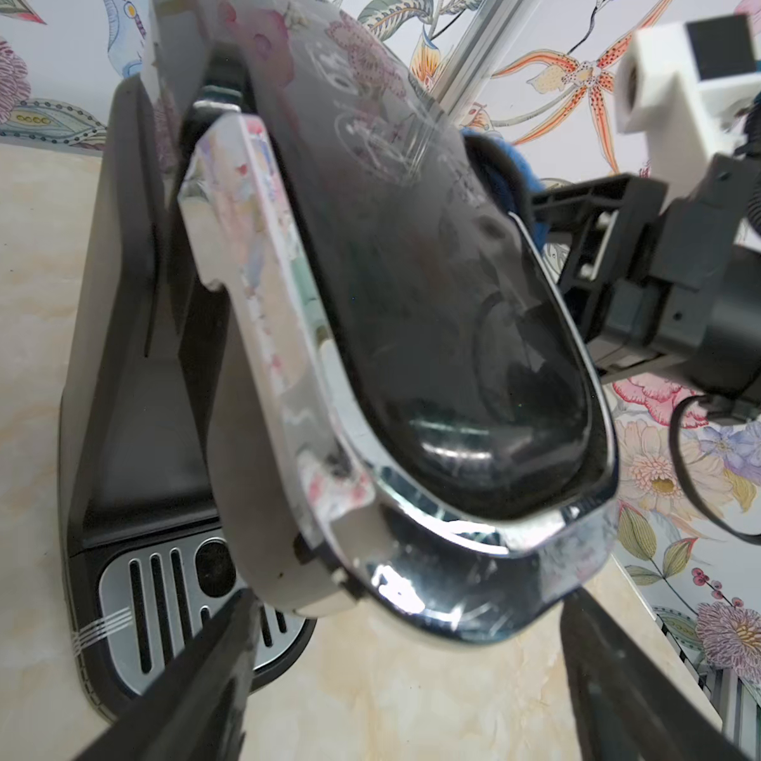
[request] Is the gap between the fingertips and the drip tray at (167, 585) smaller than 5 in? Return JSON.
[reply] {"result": false}
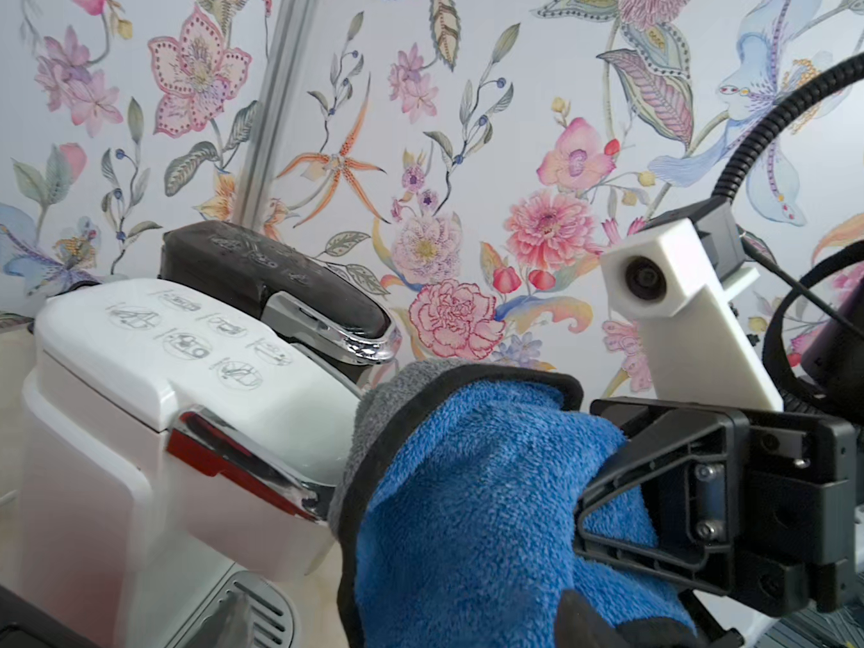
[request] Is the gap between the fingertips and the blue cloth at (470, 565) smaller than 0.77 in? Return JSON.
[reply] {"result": false}
